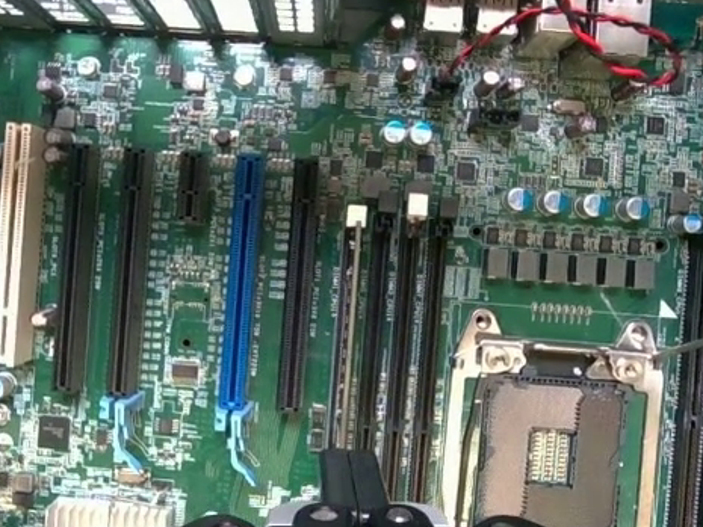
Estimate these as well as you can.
What is the distance between point (232, 332) and point (407, 127), measured point to point (centimeters)? Just the number.

9.8

Given 50 cm, is point (384, 201) nearer the camera than that?

Yes

Need depth of point (407, 127) from the camera. I need it in centimeters. Just the number.

21.9

Can you measure point (628, 477) to point (288, 360) (centimeters)? Just the number.

13.1

I want to know how far point (360, 397) is from the camera. I need it in centimeters. Just the number.

21.9

Find the distance between point (628, 477) and the camera. I need it in centimeters. Just the number.

22.6

